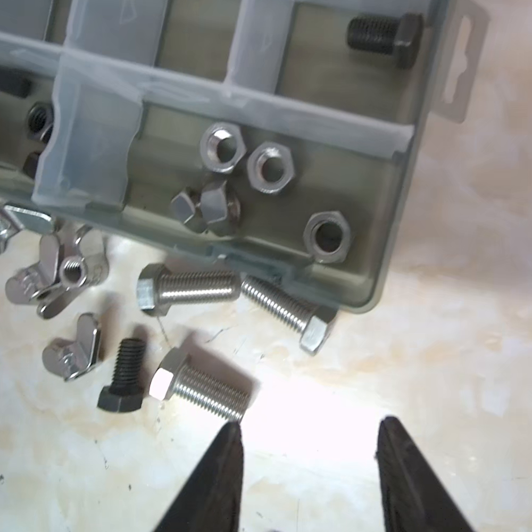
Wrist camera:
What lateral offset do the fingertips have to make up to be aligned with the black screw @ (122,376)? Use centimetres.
left 10.6 centimetres
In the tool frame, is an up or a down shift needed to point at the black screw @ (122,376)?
down
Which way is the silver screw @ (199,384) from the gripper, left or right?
left
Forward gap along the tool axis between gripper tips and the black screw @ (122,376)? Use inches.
about 3.2 inches
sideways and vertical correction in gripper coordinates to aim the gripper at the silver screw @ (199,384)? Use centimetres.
left 6.1 centimetres, down 5.8 centimetres
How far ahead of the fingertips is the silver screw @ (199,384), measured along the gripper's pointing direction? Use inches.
about 2.9 inches
